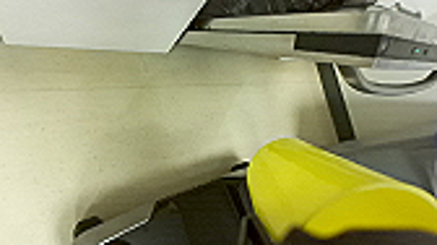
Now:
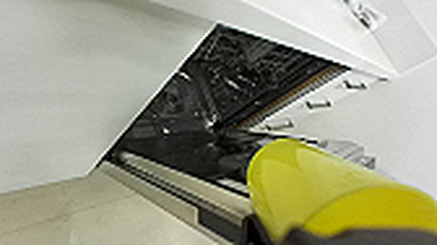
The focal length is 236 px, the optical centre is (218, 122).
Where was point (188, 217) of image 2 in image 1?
[282, 43]
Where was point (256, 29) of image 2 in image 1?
out of view
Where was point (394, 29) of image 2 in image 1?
out of view
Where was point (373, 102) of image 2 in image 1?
out of view
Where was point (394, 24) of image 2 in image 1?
out of view
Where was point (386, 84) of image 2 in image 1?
out of view
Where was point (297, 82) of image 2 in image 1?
out of view
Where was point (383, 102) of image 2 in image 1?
out of view
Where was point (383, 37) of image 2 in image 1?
out of view
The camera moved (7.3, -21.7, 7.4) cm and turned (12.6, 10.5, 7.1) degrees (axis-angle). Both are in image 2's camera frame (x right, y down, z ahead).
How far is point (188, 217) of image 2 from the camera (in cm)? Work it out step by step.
In image 1: (282, 43)
Lens distortion: small
With the camera's turn undone = (282, 43) rotated by (-12.6, -10.5, -7.1) degrees = (229, 95)
Shift in y = 95 − 217 = -122 px
Pixels from centre = 95 − 122 = -27 px
Depth = (focal length × move down − pixels from centre × move ahead) / shift = (236 × (-21.7) − (-27) × 7.4) / (-122) = (-5121.2 − (-199.8)) / (-122) = -4921.4 / (-122) = 40.3 cm
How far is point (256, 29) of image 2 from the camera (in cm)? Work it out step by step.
In image 1: out of view, so can't triangulate
Depth ≈ 32.5 cm
